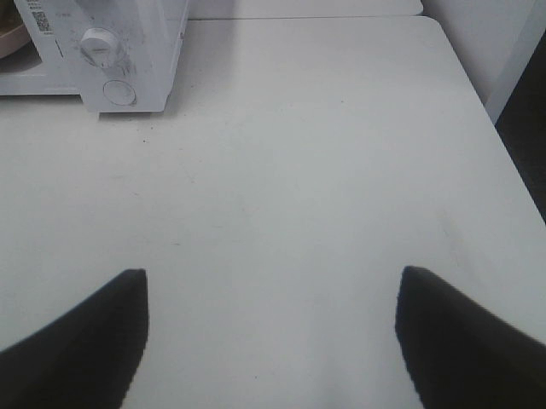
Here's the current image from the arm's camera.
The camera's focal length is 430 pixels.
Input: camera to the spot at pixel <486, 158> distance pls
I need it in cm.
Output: about 48.5 centimeters
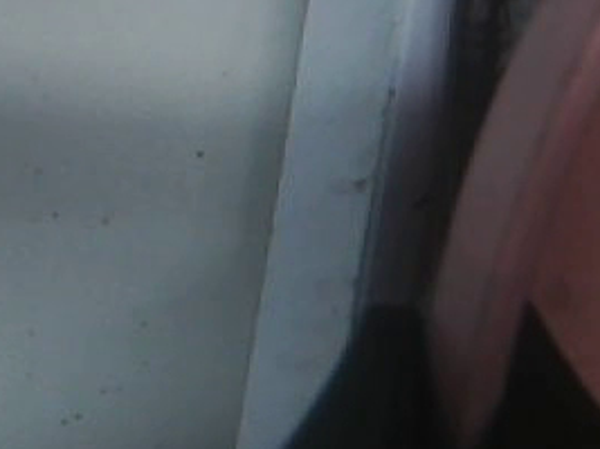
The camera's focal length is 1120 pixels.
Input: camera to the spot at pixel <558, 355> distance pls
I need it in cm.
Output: about 10.2 centimeters
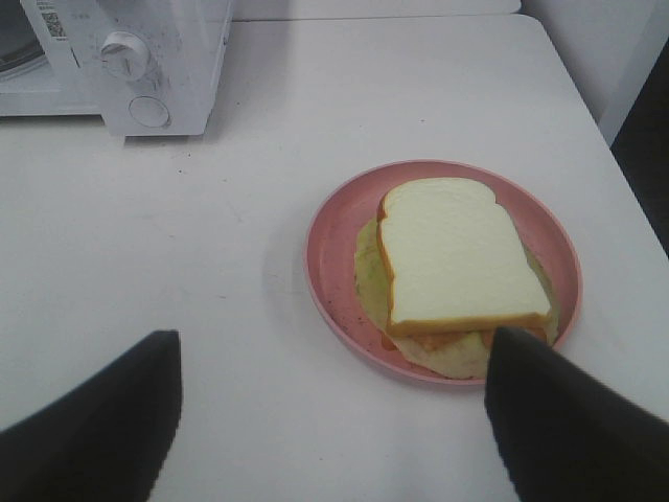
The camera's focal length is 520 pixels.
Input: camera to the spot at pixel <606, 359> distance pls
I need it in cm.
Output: about 37.9 centimeters
